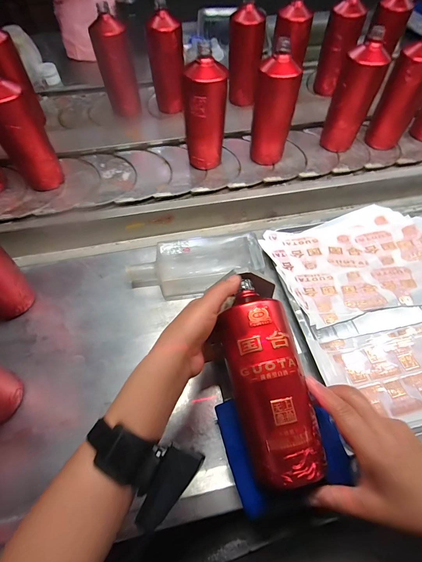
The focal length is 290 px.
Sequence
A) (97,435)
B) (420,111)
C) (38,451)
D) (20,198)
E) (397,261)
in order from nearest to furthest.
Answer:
(97,435)
(38,451)
(397,261)
(20,198)
(420,111)

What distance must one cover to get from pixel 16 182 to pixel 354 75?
74.3cm

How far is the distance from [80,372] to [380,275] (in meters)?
0.521

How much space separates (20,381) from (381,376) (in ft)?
1.705

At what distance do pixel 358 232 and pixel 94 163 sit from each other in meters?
0.596

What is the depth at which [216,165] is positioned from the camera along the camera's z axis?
26.25 inches

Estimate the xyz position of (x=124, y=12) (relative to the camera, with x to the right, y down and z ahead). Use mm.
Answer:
(-290, -898, 976)

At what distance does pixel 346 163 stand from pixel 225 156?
0.920 feet

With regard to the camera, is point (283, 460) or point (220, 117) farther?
point (220, 117)

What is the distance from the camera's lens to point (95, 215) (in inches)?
22.25

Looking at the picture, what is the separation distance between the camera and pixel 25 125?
53.2 cm

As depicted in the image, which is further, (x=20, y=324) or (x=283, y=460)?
(x=20, y=324)

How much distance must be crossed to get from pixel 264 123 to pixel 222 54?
0.468 metres

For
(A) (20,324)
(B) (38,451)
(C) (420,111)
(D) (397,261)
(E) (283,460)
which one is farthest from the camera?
(C) (420,111)

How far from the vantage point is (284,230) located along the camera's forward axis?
1.854ft

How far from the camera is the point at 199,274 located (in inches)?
18.65

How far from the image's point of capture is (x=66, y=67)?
1.085 meters

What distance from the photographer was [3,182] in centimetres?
64.1

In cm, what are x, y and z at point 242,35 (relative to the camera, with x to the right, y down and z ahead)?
(7.4, -58.0, 69.0)

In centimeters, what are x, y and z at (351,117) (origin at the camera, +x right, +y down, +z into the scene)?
(30.3, -35.3, 63.1)

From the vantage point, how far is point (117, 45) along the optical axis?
0.679m

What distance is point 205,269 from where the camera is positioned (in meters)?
0.475
